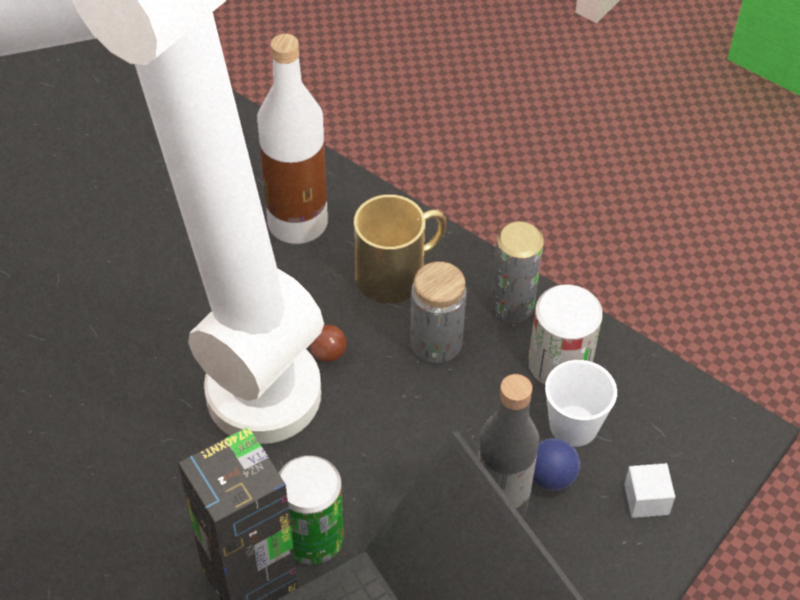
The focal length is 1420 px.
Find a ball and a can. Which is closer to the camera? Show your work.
Ball: at (329, 344), depth ≈ 163.8 cm
Can: at (314, 508), depth ≈ 141.6 cm
Compare the depths: 141.6 < 163.8
Answer: can
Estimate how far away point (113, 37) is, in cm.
119.6
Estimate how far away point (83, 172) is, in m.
1.844
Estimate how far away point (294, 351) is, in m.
1.521
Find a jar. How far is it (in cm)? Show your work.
Pixel: (437, 312)
Endpoints: (411, 311), (464, 313)
Span in pixels = √((464 − 411)² + (313 − 311)²) = 53 px
Actual span ≈ 6.0 cm
Depth = focal length × actual span ÷ span in pixels = 1420 × 6.0 ÷ 53 = 160.8 cm
